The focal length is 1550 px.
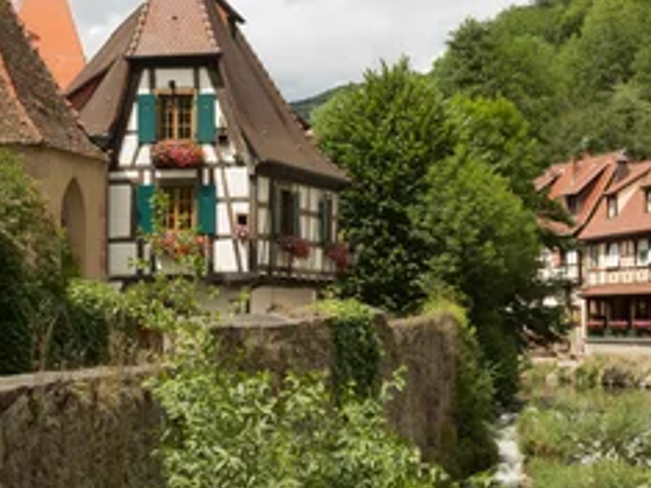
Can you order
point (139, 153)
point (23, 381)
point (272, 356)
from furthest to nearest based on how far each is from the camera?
point (139, 153), point (272, 356), point (23, 381)

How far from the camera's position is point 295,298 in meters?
37.4

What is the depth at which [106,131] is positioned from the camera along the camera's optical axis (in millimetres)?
34737

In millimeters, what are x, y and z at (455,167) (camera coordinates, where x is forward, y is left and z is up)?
(42953, -3565, 2096)

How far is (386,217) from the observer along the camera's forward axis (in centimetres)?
4301

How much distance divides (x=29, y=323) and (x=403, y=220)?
24.1m

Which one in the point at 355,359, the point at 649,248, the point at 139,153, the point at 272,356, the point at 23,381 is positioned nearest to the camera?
the point at 23,381

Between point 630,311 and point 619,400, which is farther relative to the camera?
point 630,311

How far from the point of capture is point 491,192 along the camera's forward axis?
4302cm

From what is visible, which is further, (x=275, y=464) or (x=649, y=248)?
(x=649, y=248)

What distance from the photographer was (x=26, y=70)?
83.6 feet

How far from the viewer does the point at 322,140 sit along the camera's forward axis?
4464 centimetres

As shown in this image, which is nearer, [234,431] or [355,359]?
[234,431]

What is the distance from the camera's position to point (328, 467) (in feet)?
28.2

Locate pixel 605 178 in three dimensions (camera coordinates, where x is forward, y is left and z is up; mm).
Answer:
(77923, -13822, 3227)

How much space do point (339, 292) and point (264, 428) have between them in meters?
32.5

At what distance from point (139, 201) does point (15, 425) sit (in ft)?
88.6

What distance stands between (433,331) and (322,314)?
33.8ft

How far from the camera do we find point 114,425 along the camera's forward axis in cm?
946

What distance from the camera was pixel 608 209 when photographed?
74696 mm

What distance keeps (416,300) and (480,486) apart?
107ft

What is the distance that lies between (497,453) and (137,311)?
21.7 m

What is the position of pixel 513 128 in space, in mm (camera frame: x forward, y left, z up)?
(55958, -6707, 4110)
